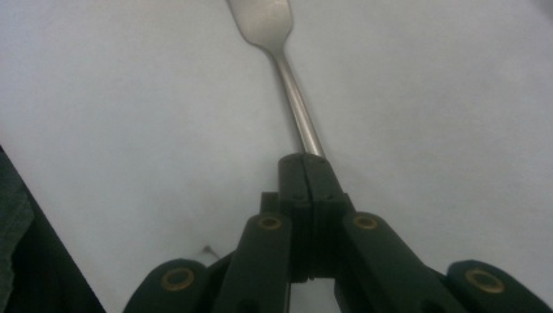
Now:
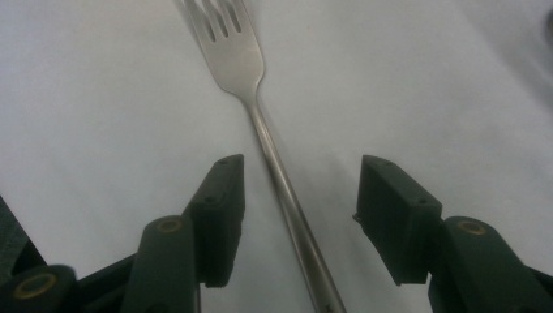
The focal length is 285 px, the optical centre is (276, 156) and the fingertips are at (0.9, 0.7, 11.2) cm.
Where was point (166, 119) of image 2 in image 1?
[188, 74]
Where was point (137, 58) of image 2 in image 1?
[160, 12]
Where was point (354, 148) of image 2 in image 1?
[389, 100]
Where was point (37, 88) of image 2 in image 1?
[53, 44]
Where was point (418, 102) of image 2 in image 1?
[454, 53]
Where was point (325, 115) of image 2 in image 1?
[357, 67]
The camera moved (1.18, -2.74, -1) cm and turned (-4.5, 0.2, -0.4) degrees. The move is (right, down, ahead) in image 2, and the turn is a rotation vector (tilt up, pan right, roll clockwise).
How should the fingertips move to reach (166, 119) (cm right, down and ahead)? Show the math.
In image 1: (188, 74)
Lens distortion: small
With the camera's turn undone = (188, 74) rotated by (4.5, -0.2, 0.4) degrees = (185, 48)
Disparity in y = 48 − 119 = -71 px
Pixels from centre = 48 − 156 = -108 px
Depth = (focal length × move down − pixels from centre × move ahead) / disparity = (285 × (-2.74) − (-108) × (-1)) / (-71) = (-780.9 − 108) / (-71) = -888.9 / (-71) = 12.5 cm
Right of the camera = (x − centre x) × depth / focal length = (166 − 276) × 12.5 / 285 = -4.8 cm
Down from the camera = (y − centre y) × depth / focal length = (119 − 156) × 12.5 / 285 = -1.6 cm
Offset = (right, down, depth) − fingertips = (-4.8, -1.6, 12.5) − (0.9, 0.7, 11.2) = (-5.7, -2.3, 1.3) cm
Would closing now pinch that exact spot? no
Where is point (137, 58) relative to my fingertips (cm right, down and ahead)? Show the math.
In image 1: (160, 12)
Lens distortion: small
With the camera's turn undone = (160, 12) rotated by (4.5, -0.2, 0.4) degrees = (155, -18)
Disparity in y = -18 − 58 = -76 px
Pixels from centre = -18 − 156 = -174 px
Depth = (focal length × move down − pixels from centre × move ahead) / disparity = (285 × (-2.74) − (-174) × (-1)) / (-76) = (-780.9 − 174) / (-76) = -954.9 / (-76) = 12.6 cm
Right of the camera = (x − centre x) × depth / focal length = (137 − 276) × 12.6 / 285 = -6.1 cm
Down from the camera = (y − centre y) × depth / focal length = (58 − 156) × 12.6 / 285 = -4.3 cm
Offset = (right, down, depth) − fingertips = (-6.1, -4.3, 12.6) − (0.9, 0.7, 11.2) = (-7.0, -5.0, 1.4) cm
Would closing now pinch that exact spot? no
